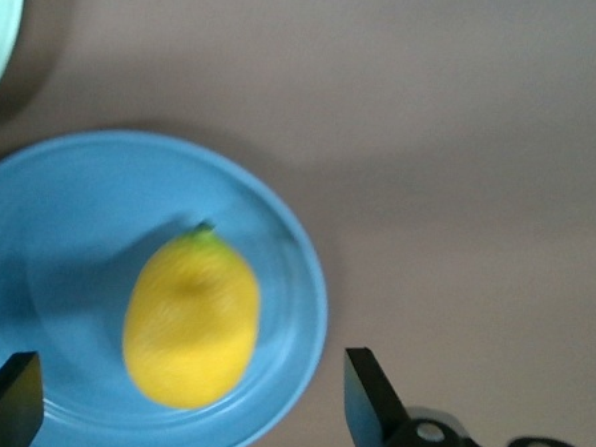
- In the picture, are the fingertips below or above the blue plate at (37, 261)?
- below
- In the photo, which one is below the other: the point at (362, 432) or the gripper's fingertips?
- the point at (362, 432)
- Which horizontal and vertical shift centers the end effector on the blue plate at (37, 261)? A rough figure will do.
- left: 0.09 meters, up: 0.00 meters
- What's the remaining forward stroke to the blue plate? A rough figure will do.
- 0.10 meters
